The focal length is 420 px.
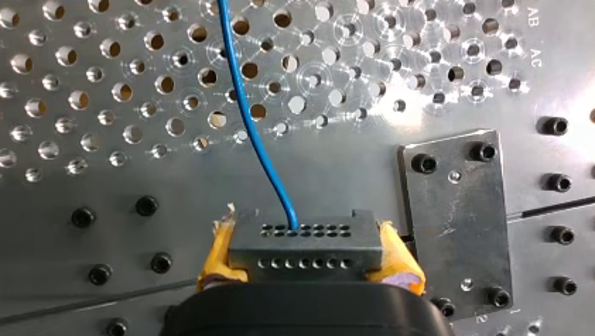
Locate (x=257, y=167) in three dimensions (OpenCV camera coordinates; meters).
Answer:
(-0.020, 0.000, 0.213)

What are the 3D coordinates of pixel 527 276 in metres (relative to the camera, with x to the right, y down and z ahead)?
(0.128, 0.060, 0.236)

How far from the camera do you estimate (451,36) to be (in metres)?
0.211

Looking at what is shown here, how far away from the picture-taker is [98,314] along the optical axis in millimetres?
217

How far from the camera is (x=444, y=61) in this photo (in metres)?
0.213

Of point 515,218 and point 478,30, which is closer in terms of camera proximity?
point 478,30

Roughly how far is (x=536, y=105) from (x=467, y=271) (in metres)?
0.094

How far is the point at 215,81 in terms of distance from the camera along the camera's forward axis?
0.206 metres

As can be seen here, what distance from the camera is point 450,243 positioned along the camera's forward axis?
224 millimetres

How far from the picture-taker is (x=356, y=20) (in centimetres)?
20.6

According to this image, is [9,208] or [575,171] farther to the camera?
[575,171]

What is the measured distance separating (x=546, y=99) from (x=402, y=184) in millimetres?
86

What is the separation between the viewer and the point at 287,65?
208mm

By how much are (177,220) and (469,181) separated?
0.150 meters

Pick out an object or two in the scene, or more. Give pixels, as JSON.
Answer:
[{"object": "connector", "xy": [305, 237]}]

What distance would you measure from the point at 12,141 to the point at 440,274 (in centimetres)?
22.3

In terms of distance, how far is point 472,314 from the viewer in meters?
0.232

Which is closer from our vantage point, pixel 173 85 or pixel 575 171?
pixel 173 85
